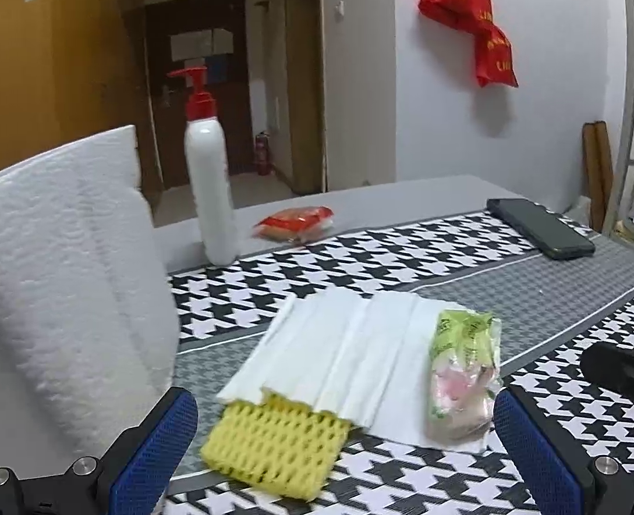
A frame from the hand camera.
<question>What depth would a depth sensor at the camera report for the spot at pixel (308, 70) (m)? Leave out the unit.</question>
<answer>2.492</answer>
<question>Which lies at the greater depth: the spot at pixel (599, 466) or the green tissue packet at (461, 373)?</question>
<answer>green tissue packet at (461, 373)</answer>
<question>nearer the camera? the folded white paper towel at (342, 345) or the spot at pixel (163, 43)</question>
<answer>folded white paper towel at (342, 345)</answer>
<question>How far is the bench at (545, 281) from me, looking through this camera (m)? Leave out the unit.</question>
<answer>0.293</answer>
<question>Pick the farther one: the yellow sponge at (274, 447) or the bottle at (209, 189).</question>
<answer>bottle</answer>
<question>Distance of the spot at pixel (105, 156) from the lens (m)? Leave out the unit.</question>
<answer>0.154</answer>
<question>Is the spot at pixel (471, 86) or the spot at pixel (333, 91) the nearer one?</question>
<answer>spot at pixel (471, 86)</answer>
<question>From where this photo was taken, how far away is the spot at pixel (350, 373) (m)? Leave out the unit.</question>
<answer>0.196</answer>
